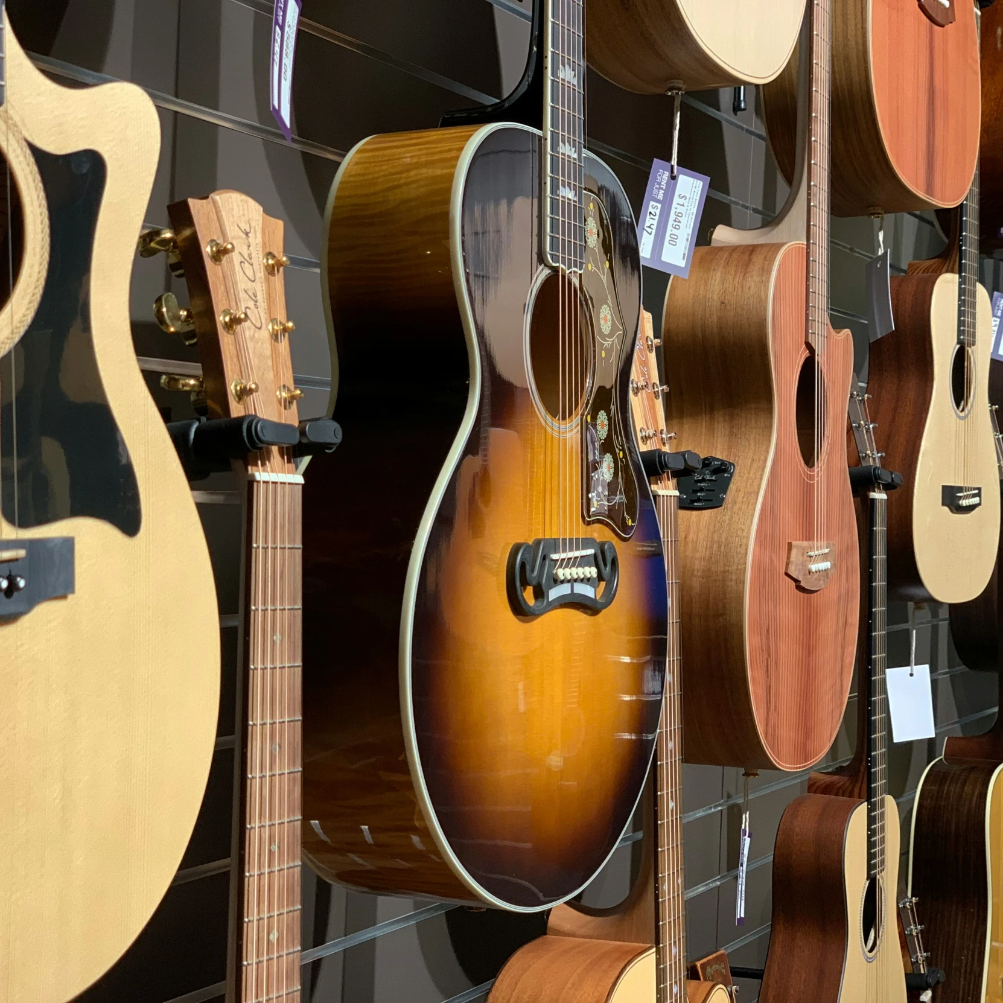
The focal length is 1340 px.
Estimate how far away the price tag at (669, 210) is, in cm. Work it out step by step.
Endpoints: (681, 166), (658, 269)
Actual size ≈ 11.9 cm
Size in pixels = √((681 − 658)² + (269 − 166)²) = 106 px
Depth = focal length × actual size ÷ size in pixels = 1340 × 11.9 ÷ 106 = 150.4 cm
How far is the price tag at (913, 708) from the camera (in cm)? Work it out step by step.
Endpoints: (906, 666), (913, 740)
Actual size ≈ 11.7 cm
Size in pixels = √((913 − 906)² + (740 − 666)²) = 74 px
Depth = focal length × actual size ÷ size in pixels = 1340 × 11.7 ÷ 74 = 211.9 cm
